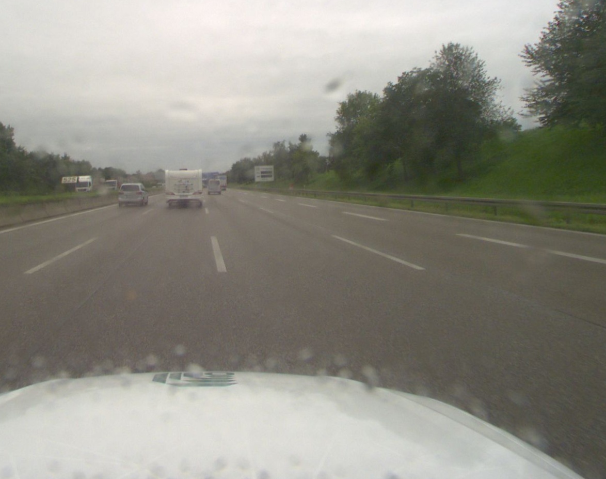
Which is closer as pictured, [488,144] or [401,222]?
[401,222]

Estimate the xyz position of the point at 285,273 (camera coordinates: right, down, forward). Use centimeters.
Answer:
(-38, 55, 878)

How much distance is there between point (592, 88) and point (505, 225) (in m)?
20.0

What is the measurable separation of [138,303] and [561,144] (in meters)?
43.5

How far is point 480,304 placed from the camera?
6.99 m

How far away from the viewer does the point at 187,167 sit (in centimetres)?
3404

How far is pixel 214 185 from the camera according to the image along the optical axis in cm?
7631

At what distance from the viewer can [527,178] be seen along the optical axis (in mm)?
40186

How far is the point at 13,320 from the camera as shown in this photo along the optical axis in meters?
5.18

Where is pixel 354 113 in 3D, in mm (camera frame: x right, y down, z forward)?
(6584, -17325, 71798)

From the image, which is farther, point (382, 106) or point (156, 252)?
point (382, 106)

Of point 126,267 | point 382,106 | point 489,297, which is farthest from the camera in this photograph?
point 382,106

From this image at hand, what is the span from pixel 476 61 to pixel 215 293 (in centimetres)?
4750

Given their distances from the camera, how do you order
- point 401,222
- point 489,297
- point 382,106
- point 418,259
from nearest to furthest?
1. point 489,297
2. point 418,259
3. point 401,222
4. point 382,106

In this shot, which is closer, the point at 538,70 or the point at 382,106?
the point at 538,70

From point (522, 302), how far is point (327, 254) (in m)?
4.57

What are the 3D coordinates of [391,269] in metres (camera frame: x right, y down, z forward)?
(1.42, 0.48, 9.49)

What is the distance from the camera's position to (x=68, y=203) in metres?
26.3

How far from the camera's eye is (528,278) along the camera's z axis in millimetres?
8905

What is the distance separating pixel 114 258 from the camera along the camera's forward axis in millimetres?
9767

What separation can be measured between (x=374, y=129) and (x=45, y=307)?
6067 centimetres

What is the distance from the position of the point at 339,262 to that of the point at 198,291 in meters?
3.62

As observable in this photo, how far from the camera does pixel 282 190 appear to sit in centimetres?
7628
